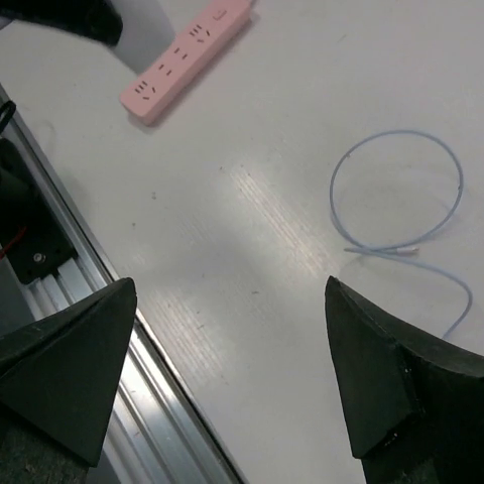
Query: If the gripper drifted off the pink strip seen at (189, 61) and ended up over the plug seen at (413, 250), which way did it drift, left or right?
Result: Right.
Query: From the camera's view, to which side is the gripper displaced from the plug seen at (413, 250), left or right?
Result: Left.
